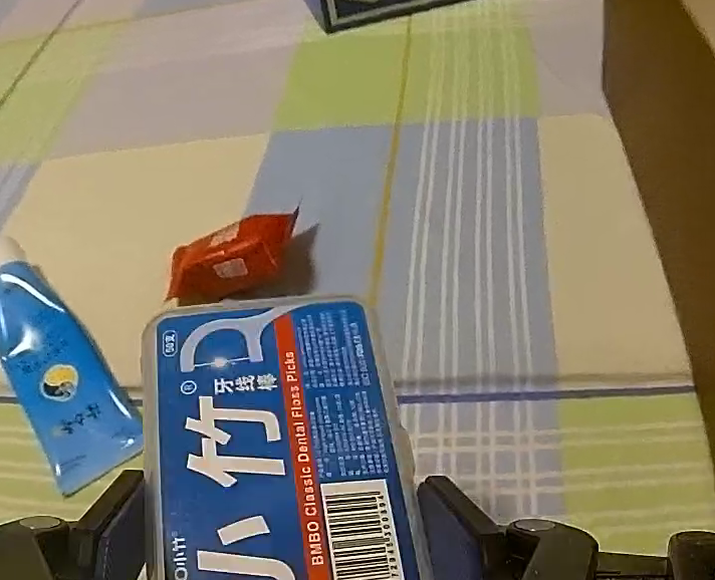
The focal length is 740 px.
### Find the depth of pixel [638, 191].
Approximately 34 cm

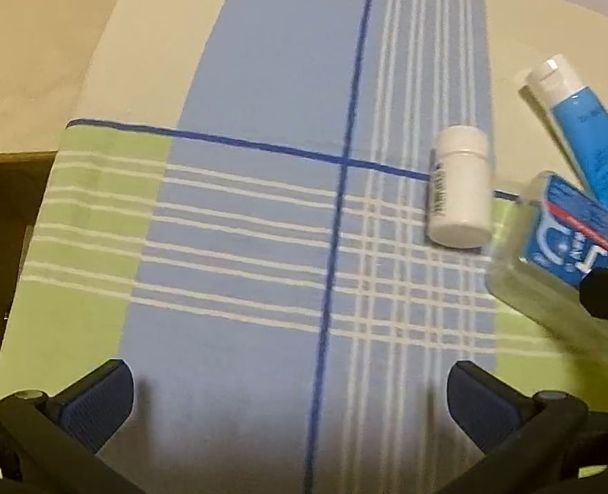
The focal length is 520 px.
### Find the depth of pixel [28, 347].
Approximately 17 cm

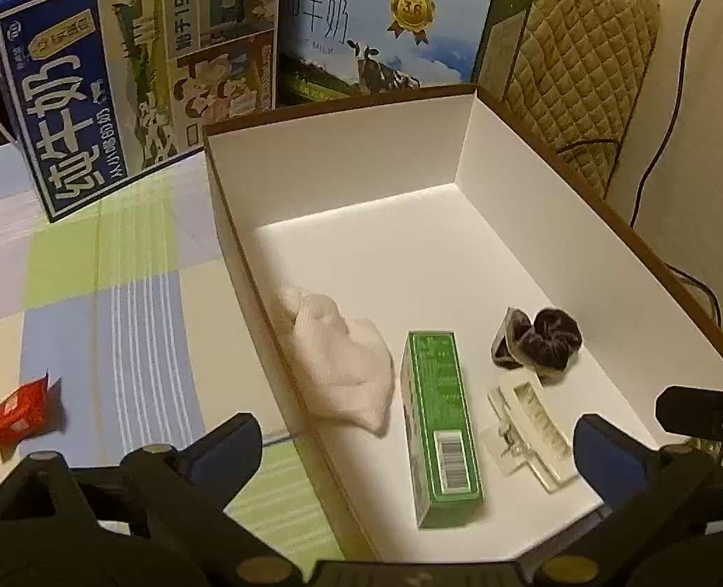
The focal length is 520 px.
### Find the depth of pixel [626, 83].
Approximately 71 cm

